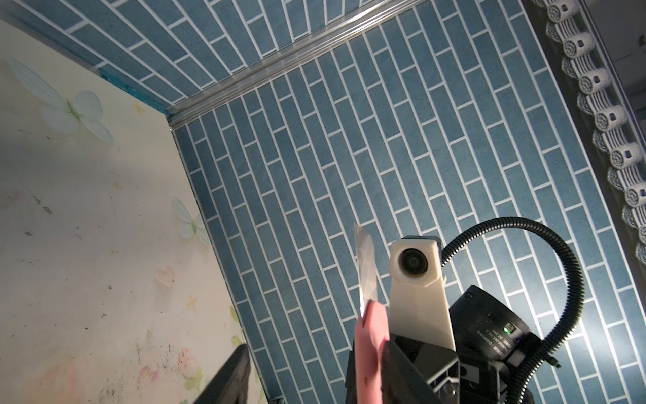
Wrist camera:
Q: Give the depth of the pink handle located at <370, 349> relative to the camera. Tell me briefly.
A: Roughly 98 mm from the viewpoint.
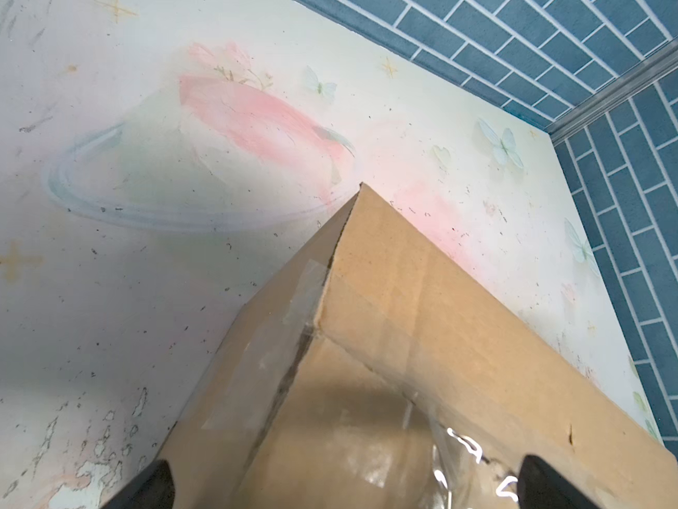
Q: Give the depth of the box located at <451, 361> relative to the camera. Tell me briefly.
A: Roughly 128 mm from the viewpoint.
